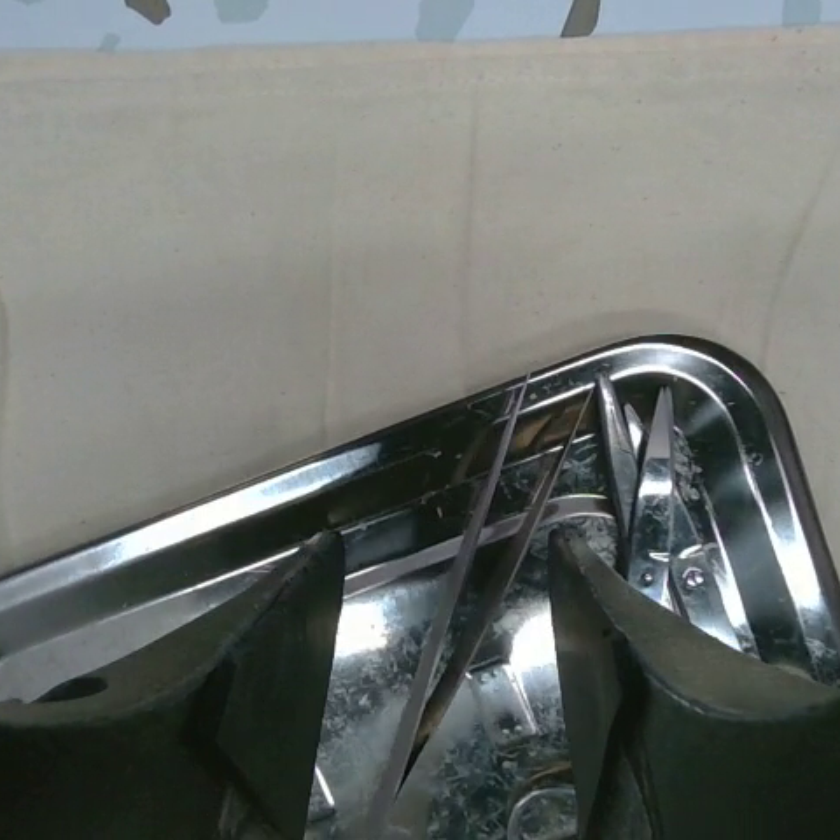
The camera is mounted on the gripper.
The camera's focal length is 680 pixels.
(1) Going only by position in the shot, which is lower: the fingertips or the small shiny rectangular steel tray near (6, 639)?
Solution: the small shiny rectangular steel tray near (6, 639)
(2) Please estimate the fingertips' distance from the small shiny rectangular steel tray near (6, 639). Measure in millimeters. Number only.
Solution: 127
